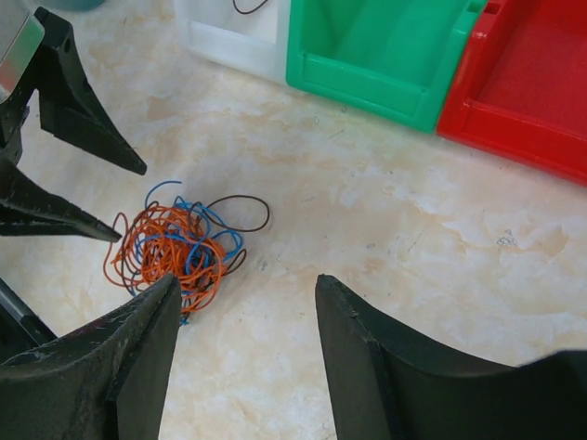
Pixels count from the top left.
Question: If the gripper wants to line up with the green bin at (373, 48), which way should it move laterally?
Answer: right

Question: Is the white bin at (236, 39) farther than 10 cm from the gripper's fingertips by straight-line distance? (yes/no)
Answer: Yes.

